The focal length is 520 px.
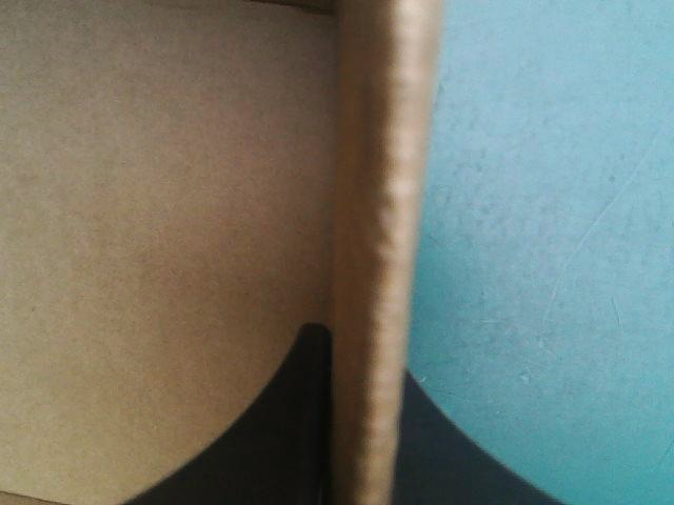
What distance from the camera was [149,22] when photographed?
16.1 cm

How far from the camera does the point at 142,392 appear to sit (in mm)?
187

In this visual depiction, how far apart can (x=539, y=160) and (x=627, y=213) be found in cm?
4.1

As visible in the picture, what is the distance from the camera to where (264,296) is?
177mm

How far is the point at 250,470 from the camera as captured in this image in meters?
0.066

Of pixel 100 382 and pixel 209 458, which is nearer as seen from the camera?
pixel 209 458

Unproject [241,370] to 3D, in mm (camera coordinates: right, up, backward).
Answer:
(-33, -50, -182)

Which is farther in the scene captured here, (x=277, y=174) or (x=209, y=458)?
(x=277, y=174)

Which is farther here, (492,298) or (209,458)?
(492,298)

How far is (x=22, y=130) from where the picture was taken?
0.554 feet

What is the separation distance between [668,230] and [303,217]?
15.4 cm

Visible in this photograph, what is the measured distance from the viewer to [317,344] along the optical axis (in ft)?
0.352

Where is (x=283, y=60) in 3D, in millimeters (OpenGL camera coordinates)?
(-16, 52, -161)

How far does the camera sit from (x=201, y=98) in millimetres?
165

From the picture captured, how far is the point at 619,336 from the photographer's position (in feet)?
0.719

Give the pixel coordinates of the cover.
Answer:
[377,221]

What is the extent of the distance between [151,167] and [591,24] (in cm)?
18.3

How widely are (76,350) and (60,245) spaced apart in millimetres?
38
